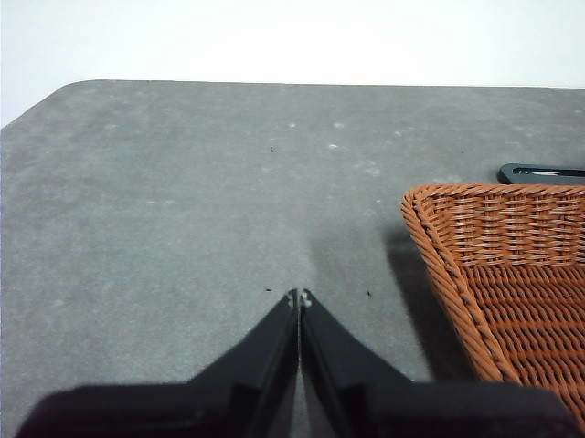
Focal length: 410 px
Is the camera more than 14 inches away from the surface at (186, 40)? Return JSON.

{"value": true}

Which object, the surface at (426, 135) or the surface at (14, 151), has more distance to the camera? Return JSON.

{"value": "surface at (426, 135)"}

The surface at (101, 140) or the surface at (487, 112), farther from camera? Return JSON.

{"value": "surface at (487, 112)"}

